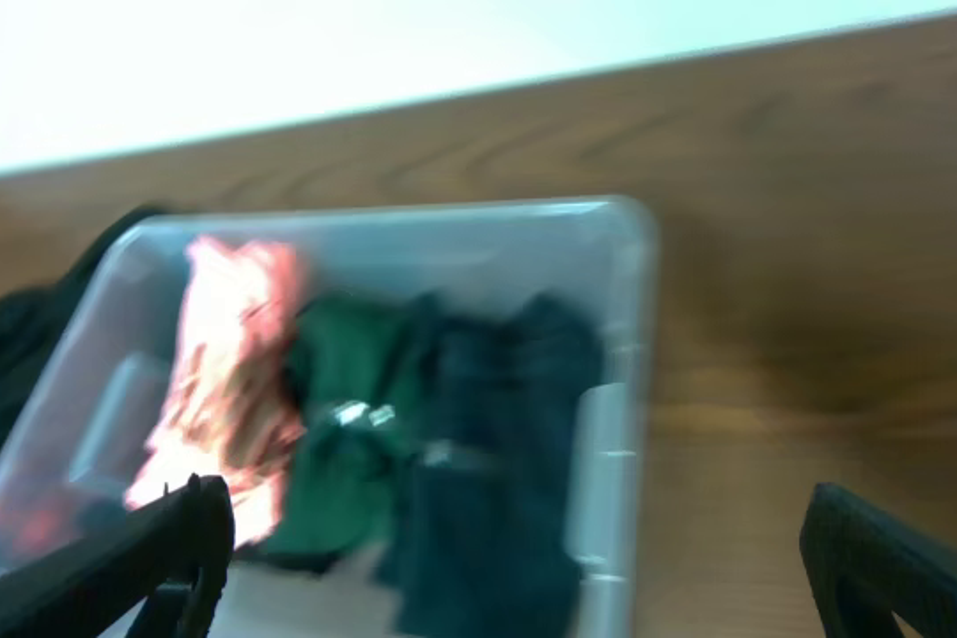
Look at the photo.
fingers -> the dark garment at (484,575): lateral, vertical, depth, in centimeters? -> 1.9 cm to the left / 18.2 cm down / 14.9 cm forward
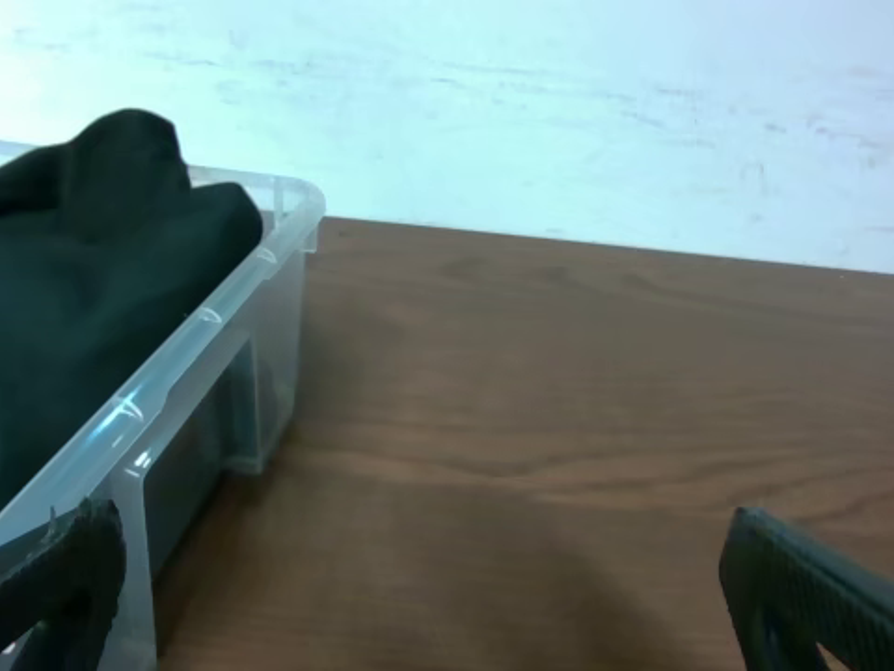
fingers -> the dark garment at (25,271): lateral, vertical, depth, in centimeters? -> 14.2 cm to the left / 0.3 cm up / 13.0 cm forward
